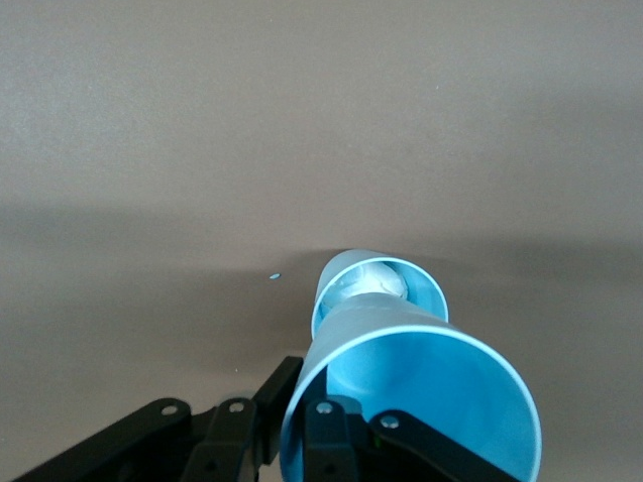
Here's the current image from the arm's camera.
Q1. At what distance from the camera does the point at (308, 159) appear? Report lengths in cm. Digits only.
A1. 27.4

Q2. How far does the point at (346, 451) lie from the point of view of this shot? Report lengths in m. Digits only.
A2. 0.090

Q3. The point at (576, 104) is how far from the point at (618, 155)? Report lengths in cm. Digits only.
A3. 5.2

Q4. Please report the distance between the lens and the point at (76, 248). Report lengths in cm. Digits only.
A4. 27.2

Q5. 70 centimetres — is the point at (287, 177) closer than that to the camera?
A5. Yes

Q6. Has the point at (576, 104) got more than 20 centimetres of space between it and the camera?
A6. Yes

